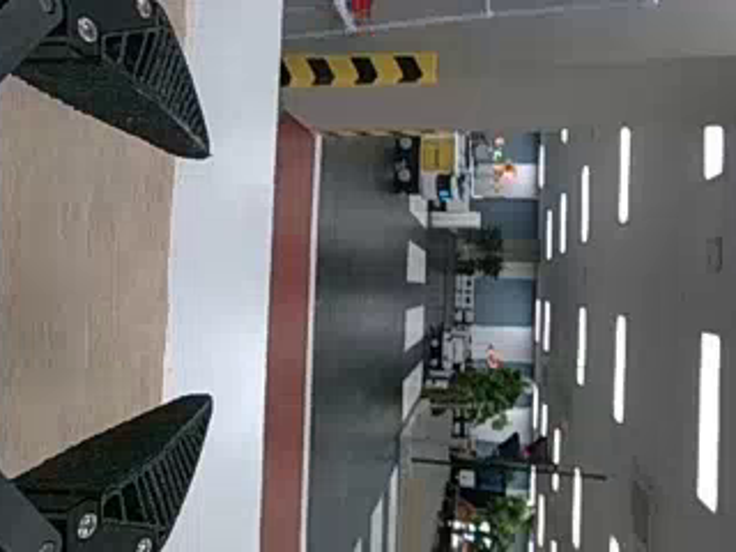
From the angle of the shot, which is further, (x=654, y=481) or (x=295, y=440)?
(x=654, y=481)

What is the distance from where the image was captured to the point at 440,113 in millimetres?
2444

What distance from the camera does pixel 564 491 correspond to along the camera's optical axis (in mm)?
8893

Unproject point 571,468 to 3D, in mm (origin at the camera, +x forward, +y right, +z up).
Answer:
(8849, 3726, -3514)

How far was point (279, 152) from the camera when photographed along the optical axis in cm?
256.7

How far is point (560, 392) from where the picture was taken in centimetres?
1035.1

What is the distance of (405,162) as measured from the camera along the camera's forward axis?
20.528 feet

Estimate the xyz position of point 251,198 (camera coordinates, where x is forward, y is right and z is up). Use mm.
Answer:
(472, -107, 72)

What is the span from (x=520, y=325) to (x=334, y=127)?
1051.1 centimetres

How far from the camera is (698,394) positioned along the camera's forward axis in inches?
144.79

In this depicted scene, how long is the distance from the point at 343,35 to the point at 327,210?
151.9 centimetres

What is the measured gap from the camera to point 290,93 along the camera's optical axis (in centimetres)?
229.7

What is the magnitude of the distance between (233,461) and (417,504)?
7.769 m

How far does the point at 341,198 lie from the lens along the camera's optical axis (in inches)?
148.99

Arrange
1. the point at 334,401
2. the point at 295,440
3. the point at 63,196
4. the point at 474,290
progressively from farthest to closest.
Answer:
the point at 474,290 > the point at 334,401 > the point at 295,440 > the point at 63,196

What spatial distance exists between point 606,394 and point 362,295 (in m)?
4.184

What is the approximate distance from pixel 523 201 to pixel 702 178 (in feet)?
28.361

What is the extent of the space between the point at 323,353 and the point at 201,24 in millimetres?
3103

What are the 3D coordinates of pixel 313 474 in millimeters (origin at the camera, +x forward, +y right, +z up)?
(3289, -346, -1298)

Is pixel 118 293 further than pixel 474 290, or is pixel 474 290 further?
pixel 474 290

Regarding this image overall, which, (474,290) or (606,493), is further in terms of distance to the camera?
(474,290)

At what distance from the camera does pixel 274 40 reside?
506 mm

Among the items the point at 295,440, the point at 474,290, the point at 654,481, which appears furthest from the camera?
the point at 474,290
